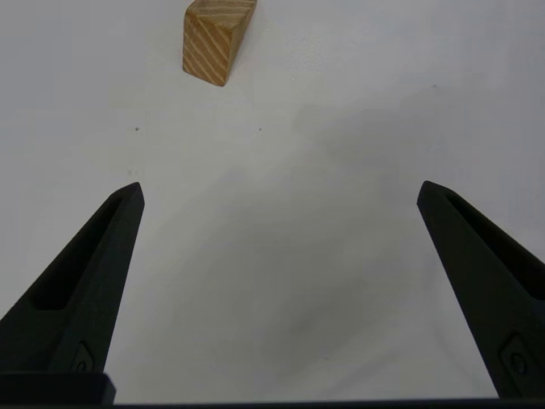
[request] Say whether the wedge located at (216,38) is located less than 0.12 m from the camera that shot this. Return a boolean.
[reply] False
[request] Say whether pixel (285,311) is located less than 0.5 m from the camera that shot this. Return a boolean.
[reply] True
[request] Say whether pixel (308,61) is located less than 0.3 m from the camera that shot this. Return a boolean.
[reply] True
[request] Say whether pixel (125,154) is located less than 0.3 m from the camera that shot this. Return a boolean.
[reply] True
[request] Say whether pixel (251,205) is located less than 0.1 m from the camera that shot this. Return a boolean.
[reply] False
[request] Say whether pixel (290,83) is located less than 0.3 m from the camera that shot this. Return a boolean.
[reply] True
